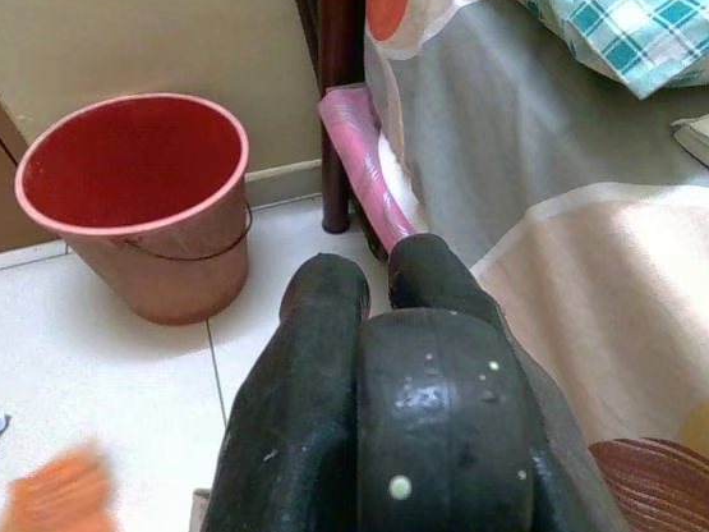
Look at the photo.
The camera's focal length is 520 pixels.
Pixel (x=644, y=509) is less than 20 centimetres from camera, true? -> No.
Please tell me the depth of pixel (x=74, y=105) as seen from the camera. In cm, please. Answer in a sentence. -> Measured from the camera, pixel (x=74, y=105) is 74.8 centimetres away.
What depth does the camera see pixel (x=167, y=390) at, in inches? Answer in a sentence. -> The distance between the lens and pixel (x=167, y=390) is 31.5 inches.
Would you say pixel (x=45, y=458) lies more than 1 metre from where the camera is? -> No.
